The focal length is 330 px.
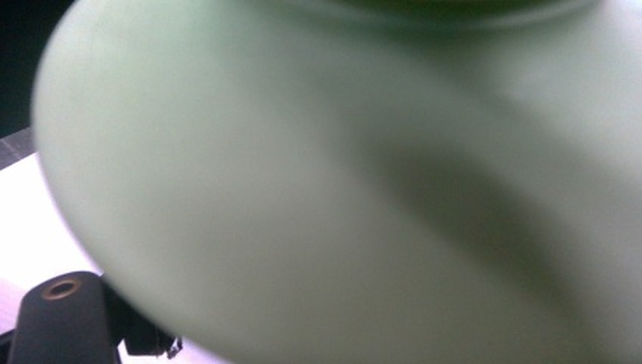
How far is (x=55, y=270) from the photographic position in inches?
11.36

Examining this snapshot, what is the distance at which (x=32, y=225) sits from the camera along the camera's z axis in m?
0.31

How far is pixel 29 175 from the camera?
348 mm

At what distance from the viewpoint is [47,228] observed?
312 millimetres
